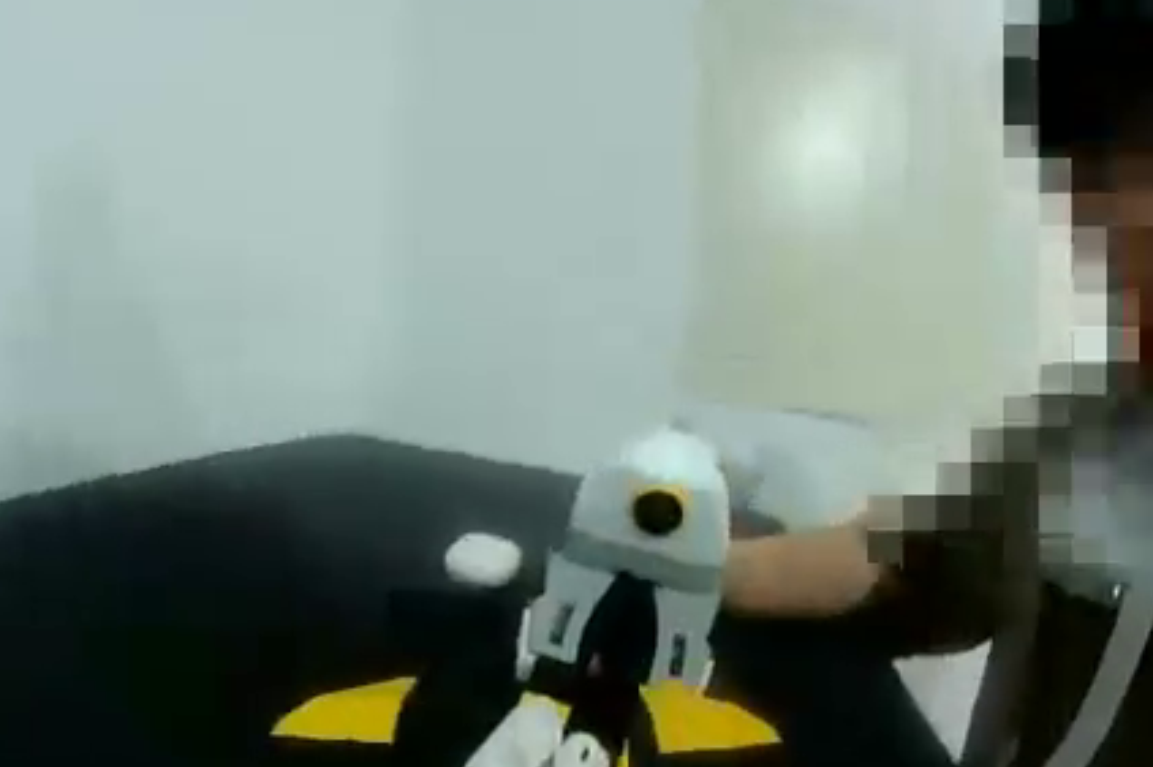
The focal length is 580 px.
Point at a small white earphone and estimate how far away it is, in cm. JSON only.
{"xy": [482, 558], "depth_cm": 38.9}
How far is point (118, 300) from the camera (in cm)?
44.7
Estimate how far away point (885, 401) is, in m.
0.740
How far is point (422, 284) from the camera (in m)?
0.876
